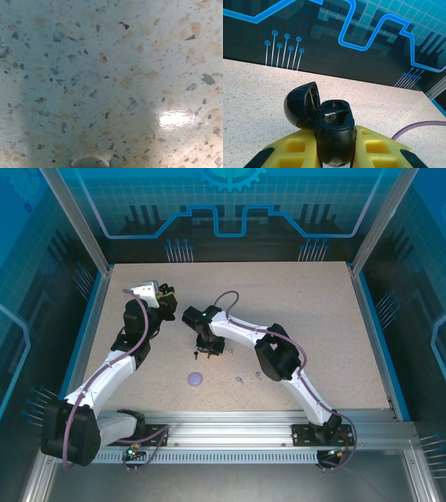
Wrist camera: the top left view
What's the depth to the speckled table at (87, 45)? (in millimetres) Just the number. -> 72
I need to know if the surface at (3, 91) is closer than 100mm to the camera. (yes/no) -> yes
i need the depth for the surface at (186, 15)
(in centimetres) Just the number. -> 7.1
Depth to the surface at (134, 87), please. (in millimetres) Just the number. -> 78
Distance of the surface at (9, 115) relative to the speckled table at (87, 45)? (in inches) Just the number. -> 1.6
